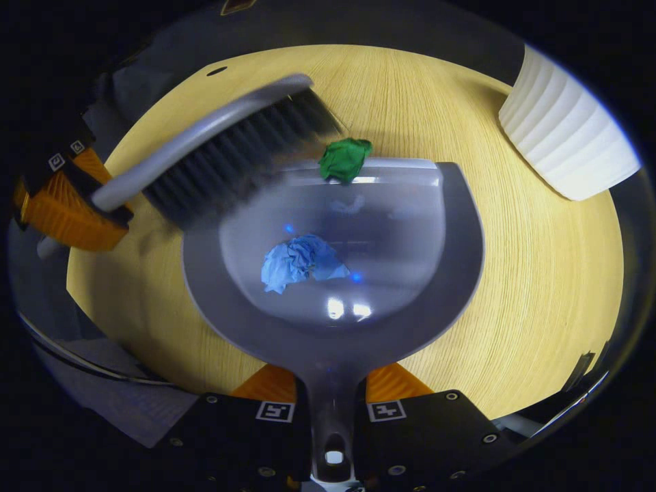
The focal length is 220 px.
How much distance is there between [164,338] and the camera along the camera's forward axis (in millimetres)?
145

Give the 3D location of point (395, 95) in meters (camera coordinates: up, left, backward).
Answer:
(0.192, -0.076, -0.180)

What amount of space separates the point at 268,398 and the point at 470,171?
22.3 cm

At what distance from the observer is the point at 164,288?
0.510ft

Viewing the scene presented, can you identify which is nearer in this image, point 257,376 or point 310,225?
point 257,376

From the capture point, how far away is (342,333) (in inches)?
5.10

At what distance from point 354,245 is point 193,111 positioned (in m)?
0.323

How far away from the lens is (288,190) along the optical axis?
0.154 m

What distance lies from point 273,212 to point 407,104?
189 mm

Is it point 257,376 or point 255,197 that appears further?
point 255,197

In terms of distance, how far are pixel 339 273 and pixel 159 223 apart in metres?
0.185

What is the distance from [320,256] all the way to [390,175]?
0.084 metres

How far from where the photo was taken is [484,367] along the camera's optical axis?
109 mm

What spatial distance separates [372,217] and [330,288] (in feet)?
0.202

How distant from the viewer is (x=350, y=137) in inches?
6.49

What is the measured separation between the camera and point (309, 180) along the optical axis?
15.4 cm

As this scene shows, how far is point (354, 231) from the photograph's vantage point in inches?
5.76

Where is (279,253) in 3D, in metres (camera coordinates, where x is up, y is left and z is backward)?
(-0.005, 0.032, -0.144)

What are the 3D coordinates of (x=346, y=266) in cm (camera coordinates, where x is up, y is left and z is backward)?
(-1.5, -1.2, -14.2)

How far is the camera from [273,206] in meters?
0.153
